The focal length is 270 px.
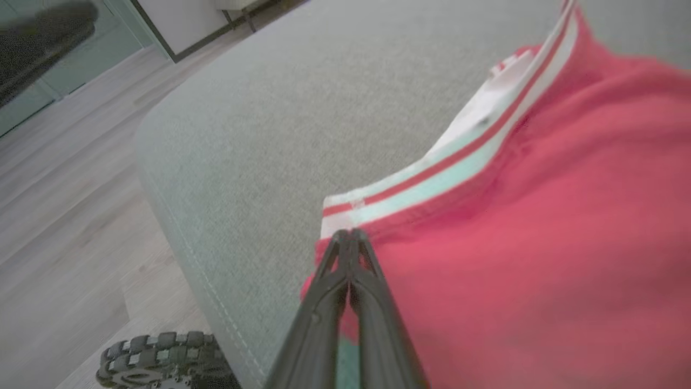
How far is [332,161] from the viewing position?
6.73 inches

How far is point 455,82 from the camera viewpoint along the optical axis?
0.549 ft

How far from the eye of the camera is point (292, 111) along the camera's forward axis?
0.22 m

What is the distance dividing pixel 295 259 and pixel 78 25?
179 millimetres

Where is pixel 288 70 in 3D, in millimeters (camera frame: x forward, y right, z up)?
(262, -57, 145)

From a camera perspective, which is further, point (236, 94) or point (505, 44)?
point (236, 94)

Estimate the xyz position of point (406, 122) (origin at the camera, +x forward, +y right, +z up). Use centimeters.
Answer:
(16.4, 3.7, 5.8)

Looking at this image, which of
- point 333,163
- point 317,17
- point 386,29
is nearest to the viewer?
point 333,163

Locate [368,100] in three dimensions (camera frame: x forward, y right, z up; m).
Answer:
(0.189, 0.016, 0.082)

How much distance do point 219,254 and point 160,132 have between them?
0.777 feet

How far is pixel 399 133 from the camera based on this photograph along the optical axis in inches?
6.33

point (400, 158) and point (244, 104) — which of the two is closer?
point (400, 158)

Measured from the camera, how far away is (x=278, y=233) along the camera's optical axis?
0.16 m

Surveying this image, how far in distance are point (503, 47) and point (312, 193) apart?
158 mm

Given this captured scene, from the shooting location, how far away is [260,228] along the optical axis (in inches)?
6.71

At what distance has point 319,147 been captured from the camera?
18.2 centimetres

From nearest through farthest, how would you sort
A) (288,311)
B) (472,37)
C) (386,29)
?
1. (288,311)
2. (472,37)
3. (386,29)

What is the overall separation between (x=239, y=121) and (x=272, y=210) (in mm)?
122

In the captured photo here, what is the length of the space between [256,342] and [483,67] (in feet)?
0.69

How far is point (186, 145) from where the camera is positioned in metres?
0.27

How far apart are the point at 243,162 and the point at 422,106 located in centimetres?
13.9

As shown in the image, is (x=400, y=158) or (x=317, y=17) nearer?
(x=400, y=158)

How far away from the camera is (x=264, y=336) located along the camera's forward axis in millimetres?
135
